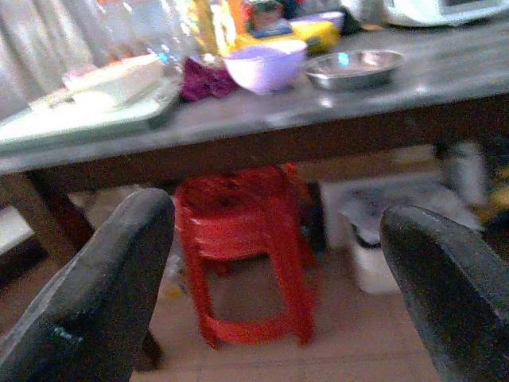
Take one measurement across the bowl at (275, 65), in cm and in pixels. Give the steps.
Real span ≈ 12.2 cm
Edge pixels: (231, 75), (304, 59)
Span in pixels = √((304 − 231)² + (75 − 59)²) = 75 px
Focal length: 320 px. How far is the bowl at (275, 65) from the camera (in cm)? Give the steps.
Distance = focal length × real span ÷ span in pixels = 320 × 12.2 ÷ 75 = 52.1 cm
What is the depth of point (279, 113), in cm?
46.6
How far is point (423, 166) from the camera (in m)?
1.038
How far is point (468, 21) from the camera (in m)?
0.722
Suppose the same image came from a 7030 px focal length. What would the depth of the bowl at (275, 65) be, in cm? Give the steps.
Distance = focal length × real span ÷ span in pixels = 7030 × 12.2 ÷ 75 = 1143.5 cm
